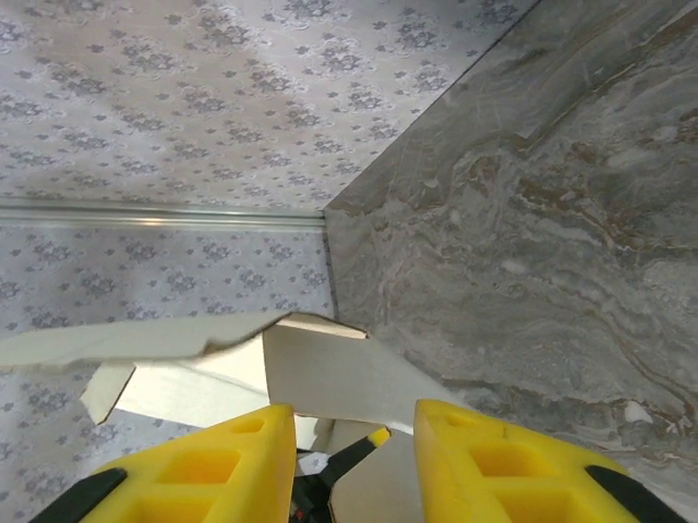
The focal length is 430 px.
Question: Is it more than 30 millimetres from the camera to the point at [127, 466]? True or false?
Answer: True

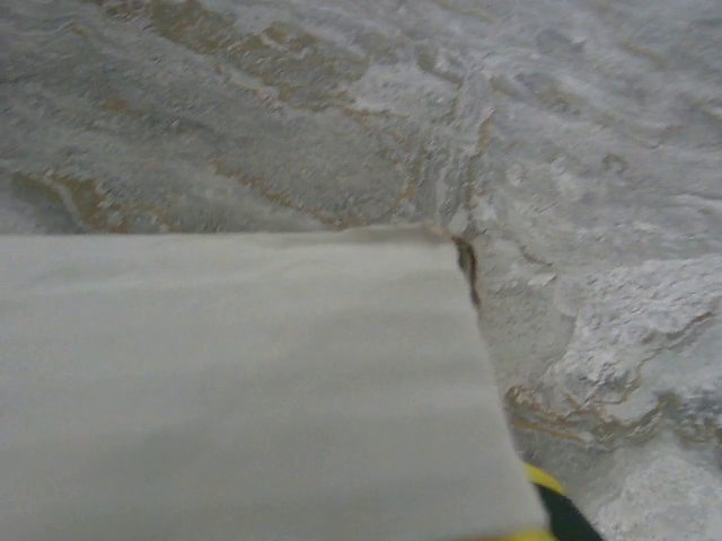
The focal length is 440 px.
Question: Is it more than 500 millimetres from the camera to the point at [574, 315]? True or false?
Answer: False

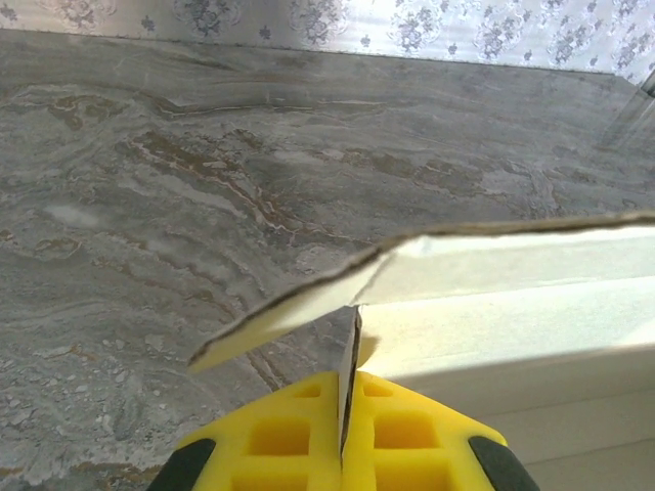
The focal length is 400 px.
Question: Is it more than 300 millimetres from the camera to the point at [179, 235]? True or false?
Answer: False

